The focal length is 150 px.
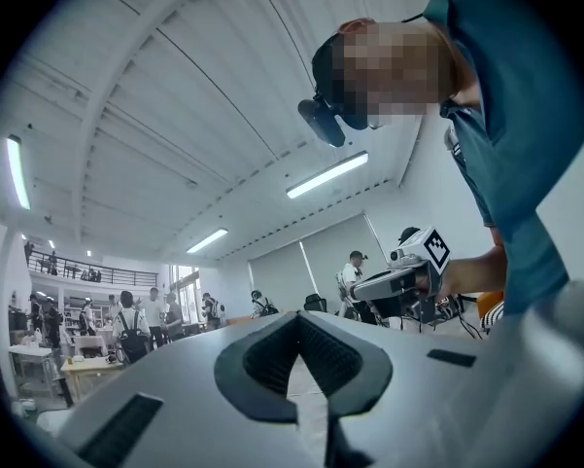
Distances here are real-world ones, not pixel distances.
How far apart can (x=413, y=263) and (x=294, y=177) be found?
220.6cm

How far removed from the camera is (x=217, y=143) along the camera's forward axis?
4.401 ft

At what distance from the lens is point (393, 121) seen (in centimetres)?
147.7

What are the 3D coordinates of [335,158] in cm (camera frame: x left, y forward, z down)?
(-65.8, 201.1, -114.9)

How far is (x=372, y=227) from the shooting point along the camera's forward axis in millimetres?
3054

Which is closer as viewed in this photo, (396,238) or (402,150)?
(402,150)

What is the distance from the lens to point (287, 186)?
7.704ft

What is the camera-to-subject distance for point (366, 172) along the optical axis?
2504 mm

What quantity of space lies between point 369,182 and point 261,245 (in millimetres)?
3172

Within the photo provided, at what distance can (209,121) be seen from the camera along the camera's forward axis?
43.15 inches

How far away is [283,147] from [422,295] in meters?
1.907

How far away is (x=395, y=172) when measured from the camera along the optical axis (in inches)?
104.68

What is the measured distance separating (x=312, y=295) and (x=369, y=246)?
1.713 meters

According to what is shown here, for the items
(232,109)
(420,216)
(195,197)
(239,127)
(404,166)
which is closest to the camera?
(232,109)

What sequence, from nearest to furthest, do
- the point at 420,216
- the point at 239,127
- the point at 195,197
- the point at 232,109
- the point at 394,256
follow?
the point at 394,256 < the point at 232,109 < the point at 239,127 < the point at 195,197 < the point at 420,216

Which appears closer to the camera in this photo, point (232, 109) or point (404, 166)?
point (232, 109)

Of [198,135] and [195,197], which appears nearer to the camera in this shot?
[198,135]

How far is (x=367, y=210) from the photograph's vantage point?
3.131 metres

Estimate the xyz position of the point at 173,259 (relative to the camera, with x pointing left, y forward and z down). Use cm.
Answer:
(309.9, 316.7, 65.1)

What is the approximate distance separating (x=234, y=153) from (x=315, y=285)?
10.495 feet

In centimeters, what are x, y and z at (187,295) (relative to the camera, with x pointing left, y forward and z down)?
(409.3, 470.5, 237.5)

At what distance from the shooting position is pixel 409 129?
153.6cm

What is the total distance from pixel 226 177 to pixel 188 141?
69.2 cm
